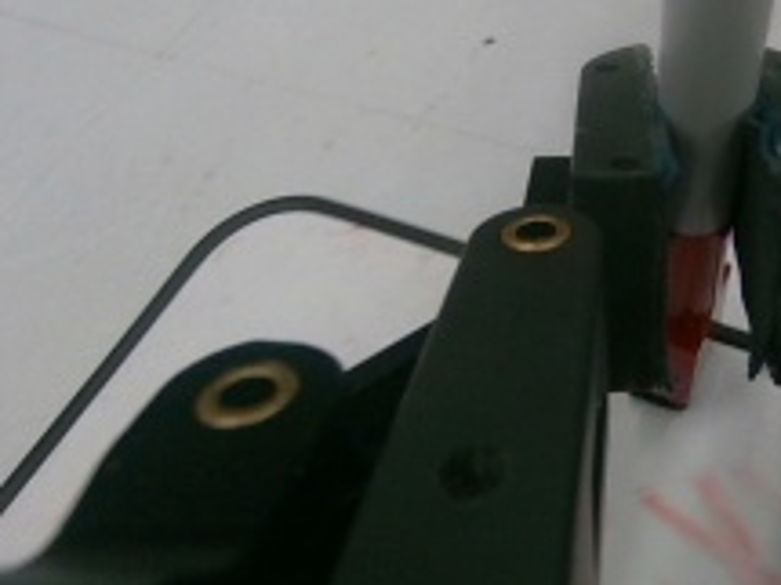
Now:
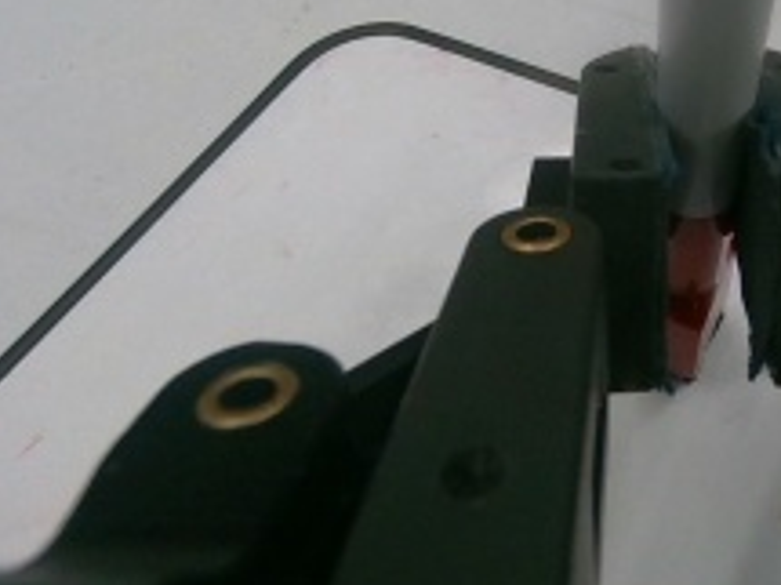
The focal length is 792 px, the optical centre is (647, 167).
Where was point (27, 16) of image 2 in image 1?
out of view
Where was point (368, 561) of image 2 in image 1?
on the gripper
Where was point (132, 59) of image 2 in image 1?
[13, 258]
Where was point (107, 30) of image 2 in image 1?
out of view
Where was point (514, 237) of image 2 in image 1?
on the gripper
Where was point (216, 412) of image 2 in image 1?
on the gripper
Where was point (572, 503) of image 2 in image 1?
on the gripper
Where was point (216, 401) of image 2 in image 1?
on the gripper
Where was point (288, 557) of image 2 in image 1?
on the gripper
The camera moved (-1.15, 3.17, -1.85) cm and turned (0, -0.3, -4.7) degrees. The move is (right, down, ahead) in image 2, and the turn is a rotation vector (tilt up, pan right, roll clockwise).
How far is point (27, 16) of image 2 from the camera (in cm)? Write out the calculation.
Same point in image 1: out of view, so can't triangulate
Depth ≈ 18.4 cm
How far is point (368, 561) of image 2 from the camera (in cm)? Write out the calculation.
Same point in image 1: it moves with the camera, so can't triangulate
Depth ≈ 4.5 cm
